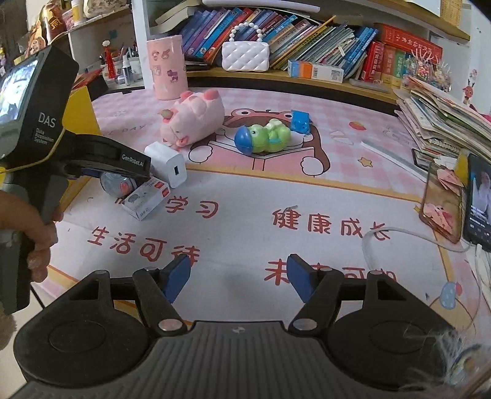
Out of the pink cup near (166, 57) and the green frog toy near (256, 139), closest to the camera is the green frog toy.
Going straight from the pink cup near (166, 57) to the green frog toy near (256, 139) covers 13.7 inches.
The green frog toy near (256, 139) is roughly 1.6 inches across.
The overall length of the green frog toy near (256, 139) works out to 3.2 inches.
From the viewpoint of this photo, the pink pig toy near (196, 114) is 12.4 inches away.
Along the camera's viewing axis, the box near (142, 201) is 9.7 inches out.
